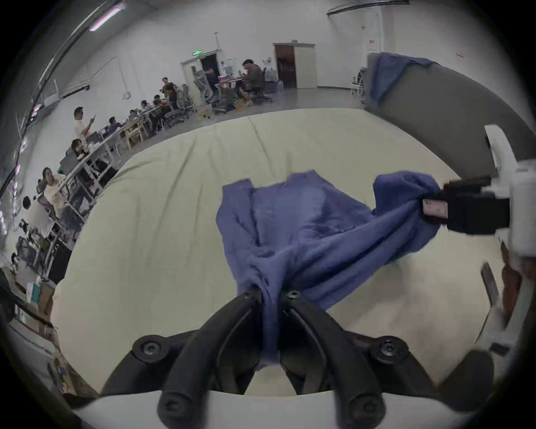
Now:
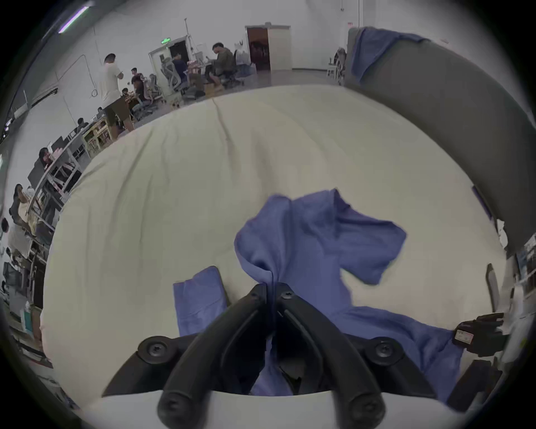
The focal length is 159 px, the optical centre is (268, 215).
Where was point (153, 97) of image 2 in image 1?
[185, 106]
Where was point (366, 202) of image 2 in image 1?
[369, 206]
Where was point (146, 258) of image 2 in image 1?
[200, 233]
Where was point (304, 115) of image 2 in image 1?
[327, 137]
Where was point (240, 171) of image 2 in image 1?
[277, 178]
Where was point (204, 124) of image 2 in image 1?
[244, 140]
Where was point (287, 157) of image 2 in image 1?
[312, 171]
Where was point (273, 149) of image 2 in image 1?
[302, 165]
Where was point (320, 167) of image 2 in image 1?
[336, 179]
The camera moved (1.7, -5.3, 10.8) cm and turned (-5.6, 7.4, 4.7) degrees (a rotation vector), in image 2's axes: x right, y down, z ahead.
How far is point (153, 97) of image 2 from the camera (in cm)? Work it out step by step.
Match in image 1: (185, 106)
Lens distortion: too large to triangulate
Depth by eye ≈ 279.5 cm
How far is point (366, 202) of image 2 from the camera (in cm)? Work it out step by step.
Match in image 1: (369, 206)
Lens distortion: too large to triangulate
Depth by eye ≈ 26.6 cm
